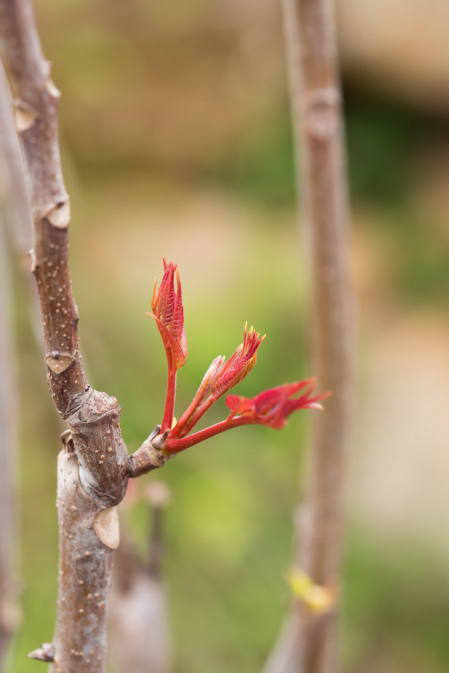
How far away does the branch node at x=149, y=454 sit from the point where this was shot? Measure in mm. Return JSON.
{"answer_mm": 220}
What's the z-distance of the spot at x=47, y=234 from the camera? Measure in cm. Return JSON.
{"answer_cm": 20.1}
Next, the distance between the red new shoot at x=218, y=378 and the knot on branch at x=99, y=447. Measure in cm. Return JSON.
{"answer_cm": 3.1}
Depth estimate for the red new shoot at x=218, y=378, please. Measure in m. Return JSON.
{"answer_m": 0.217}
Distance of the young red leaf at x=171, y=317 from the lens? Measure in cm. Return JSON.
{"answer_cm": 21.2}
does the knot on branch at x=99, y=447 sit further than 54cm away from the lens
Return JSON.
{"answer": false}
